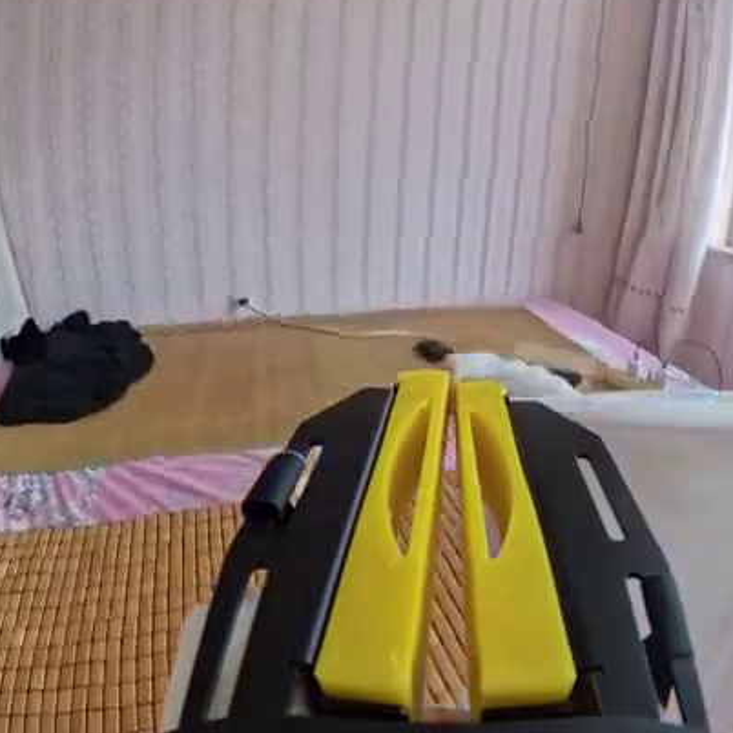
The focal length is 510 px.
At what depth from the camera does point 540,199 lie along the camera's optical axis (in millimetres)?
2290

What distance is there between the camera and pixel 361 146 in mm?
2066

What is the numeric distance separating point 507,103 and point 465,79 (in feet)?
0.74

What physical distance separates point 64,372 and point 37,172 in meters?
0.91

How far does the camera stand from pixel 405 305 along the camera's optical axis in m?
2.38

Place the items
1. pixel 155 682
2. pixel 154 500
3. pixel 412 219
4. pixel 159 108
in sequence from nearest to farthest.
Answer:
1. pixel 155 682
2. pixel 154 500
3. pixel 159 108
4. pixel 412 219

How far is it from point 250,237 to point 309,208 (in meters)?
0.27

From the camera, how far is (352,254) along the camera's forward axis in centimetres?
224.6

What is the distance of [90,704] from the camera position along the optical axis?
0.62 m

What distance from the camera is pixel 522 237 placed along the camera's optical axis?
2.35m

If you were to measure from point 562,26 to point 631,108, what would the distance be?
0.56 meters

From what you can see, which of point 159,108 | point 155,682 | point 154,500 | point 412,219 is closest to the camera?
point 155,682

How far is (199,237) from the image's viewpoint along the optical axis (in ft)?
6.83

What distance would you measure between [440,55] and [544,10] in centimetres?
56.0

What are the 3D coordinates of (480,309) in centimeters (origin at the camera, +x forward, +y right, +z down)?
(235.4, 52.8, -27.0)

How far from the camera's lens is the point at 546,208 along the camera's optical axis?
2.32 m

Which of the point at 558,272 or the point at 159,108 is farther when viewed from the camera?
the point at 558,272

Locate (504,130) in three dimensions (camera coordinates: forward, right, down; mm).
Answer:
(2129, 591, -1075)

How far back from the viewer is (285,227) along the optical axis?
2.14 metres

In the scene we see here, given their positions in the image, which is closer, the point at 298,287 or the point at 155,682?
the point at 155,682

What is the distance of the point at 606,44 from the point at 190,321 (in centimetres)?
232.0

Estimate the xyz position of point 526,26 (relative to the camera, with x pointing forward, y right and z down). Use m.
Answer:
(1.938, 0.653, -1.536)

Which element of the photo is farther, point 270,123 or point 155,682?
point 270,123
